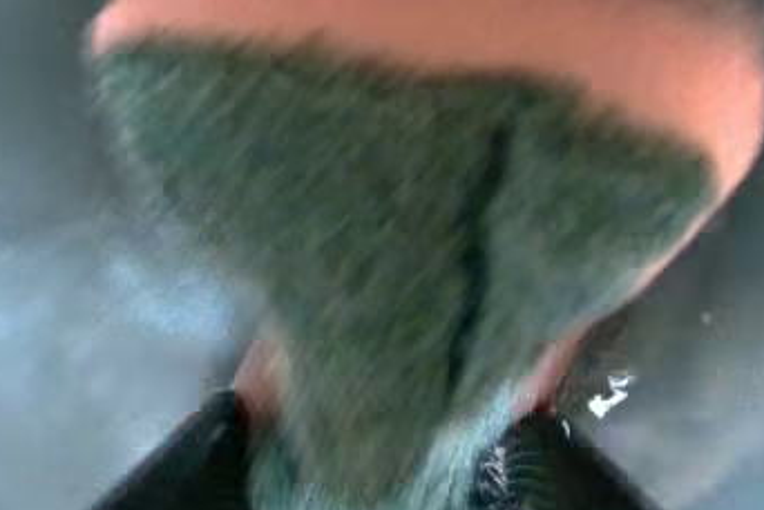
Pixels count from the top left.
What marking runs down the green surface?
a dark crease-like line
Distance between end-effector fingertips and the sponge at (x=423, y=215) (centimeters)? No need to be exact. Don't use digits.
four centimetres
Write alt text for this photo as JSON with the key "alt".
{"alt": "Blurry close-up of a green, fibrous object with an orange-pink edge between two black gripper fingers"}
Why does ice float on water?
Ice floats because it is less dense than liquid water.
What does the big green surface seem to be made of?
rough, fibrous material
